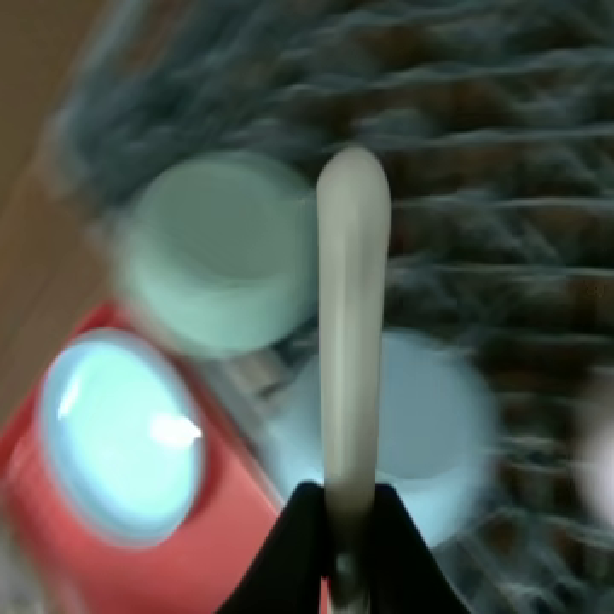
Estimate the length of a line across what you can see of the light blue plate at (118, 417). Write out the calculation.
Actual size ≈ 18.4 cm
Opposite edges: (71, 345), (175, 530)
Size in pixels = √((175 − 71)² + (530 − 345)²) = 212 px
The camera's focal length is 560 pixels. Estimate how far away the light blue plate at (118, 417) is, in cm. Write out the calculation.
Depth = focal length × actual size ÷ size in pixels = 560 × 18.4 ÷ 212 = 48.6 cm
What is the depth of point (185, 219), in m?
0.283
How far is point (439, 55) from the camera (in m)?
0.323
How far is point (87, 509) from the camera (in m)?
0.519
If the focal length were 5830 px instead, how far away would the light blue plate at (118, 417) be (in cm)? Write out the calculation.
Depth = focal length × actual size ÷ size in pixels = 5830 × 18.4 ÷ 212 = 506.0 cm
